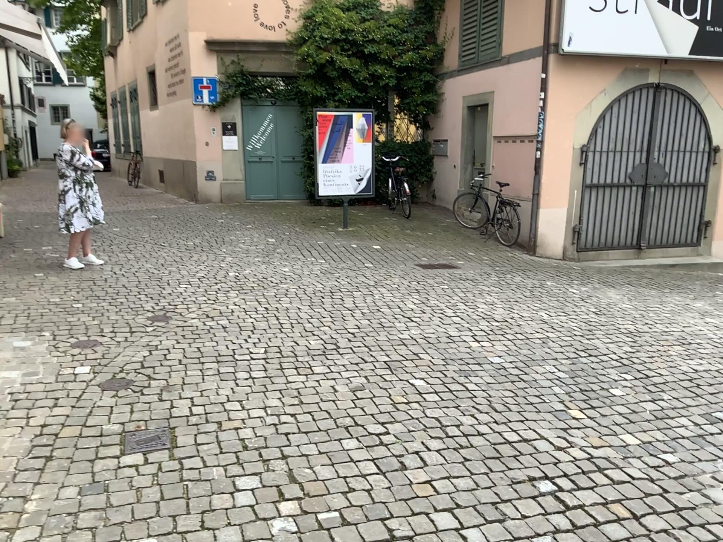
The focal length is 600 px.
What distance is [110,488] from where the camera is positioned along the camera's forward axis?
8.30 ft

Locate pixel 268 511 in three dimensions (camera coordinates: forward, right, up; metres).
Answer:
(2.41, -0.35, -0.96)

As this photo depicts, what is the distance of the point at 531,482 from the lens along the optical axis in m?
2.74

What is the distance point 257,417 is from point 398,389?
37.1 inches

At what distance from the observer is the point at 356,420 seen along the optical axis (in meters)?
3.27

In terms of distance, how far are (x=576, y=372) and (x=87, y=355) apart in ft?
11.1

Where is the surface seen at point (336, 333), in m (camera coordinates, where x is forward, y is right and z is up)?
(4.84, -0.16, -0.50)

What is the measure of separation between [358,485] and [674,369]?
296cm

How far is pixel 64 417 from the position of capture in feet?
10.3

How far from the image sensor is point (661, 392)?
13.1 feet

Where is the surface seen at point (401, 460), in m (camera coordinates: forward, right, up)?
(2.88, 0.22, -0.90)

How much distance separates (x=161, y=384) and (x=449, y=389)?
5.84ft

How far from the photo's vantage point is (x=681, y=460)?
308 centimetres

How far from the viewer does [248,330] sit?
4.78 meters

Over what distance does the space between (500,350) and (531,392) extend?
82 cm

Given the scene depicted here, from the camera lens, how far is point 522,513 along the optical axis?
2.50 meters

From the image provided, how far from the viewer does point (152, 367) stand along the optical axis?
154 inches
